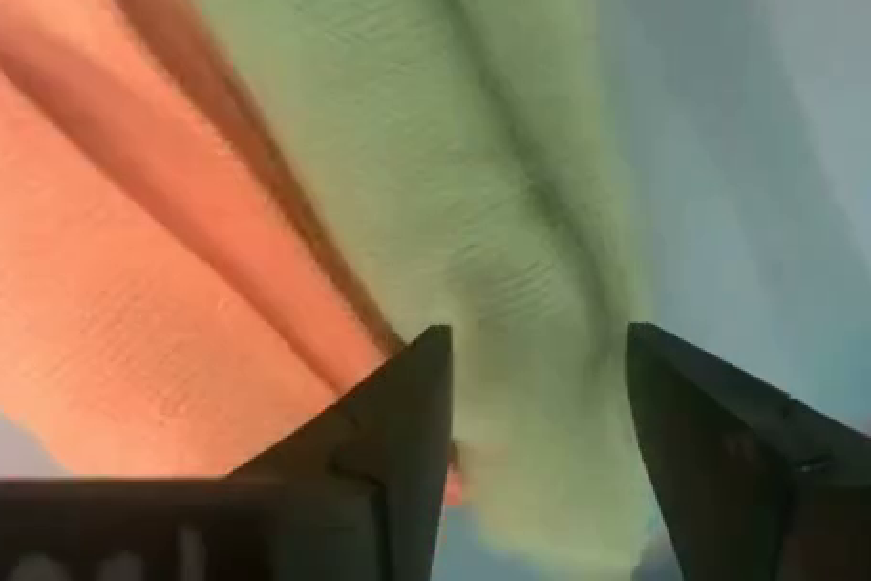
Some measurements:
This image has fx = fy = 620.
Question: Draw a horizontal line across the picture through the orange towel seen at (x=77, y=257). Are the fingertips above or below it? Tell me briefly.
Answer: In the picture, the fingertips are below the orange towel seen at (x=77, y=257).

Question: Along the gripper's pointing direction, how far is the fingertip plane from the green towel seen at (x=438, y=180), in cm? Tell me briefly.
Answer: 2.0 centimetres in the pointing direction.

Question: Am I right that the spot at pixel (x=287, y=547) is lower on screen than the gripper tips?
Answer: Yes.

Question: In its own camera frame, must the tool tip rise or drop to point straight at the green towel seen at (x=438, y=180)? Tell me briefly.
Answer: Up, as the camera sees it.

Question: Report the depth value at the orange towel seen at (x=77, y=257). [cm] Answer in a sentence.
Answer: The orange towel seen at (x=77, y=257) sits about 10.6 centimetres away.

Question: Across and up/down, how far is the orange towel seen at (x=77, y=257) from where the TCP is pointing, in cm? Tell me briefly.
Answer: Roughly 8.0 centimetres to the left and 1.5 centimetres up.

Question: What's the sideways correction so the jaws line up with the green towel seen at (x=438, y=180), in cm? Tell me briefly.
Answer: 1.9 centimetres to the left, more or less.

